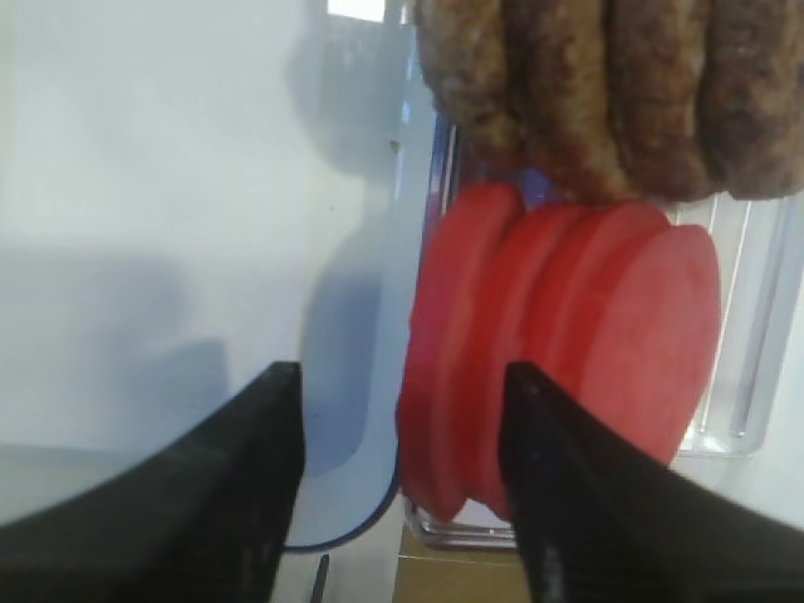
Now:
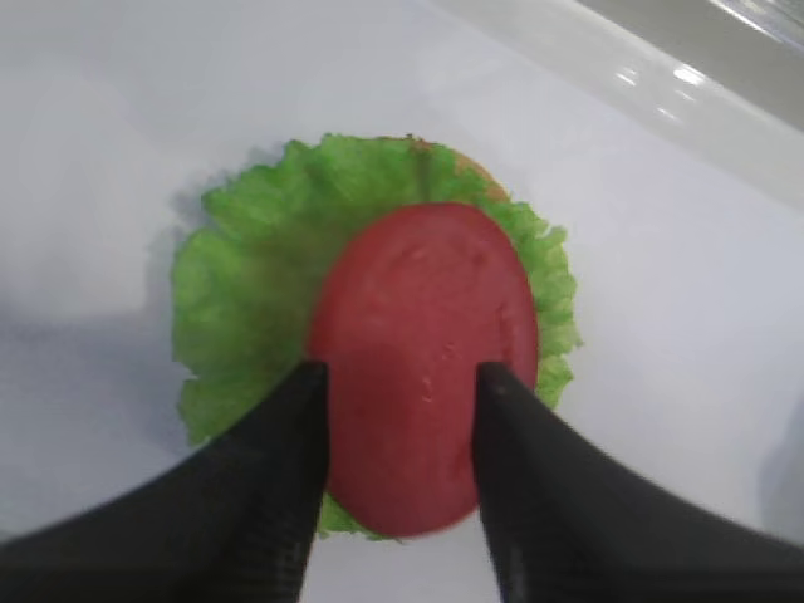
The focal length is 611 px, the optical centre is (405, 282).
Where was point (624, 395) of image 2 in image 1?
[63, 47]
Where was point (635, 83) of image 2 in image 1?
out of view
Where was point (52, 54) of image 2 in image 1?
out of view
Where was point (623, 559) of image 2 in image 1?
on the gripper
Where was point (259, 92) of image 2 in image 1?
out of view
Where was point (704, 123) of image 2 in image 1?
out of view
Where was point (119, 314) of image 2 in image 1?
out of view
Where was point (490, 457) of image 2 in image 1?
on the gripper
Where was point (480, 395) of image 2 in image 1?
on the gripper
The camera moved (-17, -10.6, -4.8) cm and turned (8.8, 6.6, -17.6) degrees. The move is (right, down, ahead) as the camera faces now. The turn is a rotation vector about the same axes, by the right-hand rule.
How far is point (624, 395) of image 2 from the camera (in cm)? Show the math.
In image 1: (63, 47)
Lens distortion: small
Corrected for the turn = (63, 47) rotated by (-8.8, -6.6, 17.6) degrees = (65, 35)
Parallax in x = 65 - 624 = -559 px
Pixels from centre = 65 - 405 = -340 px
Depth = (focal length · move right - pixels from centre · move ahead) / parallax = (611 · (-17) - (-340) · (-4.8)) / (-559) = (-10387 - 1632) / (-559) = -12019 / (-559) = 21.5 cm
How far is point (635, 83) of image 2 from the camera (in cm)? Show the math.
In image 1: out of view, so can't triangulate
Estimated depth ≈ 20.8 cm
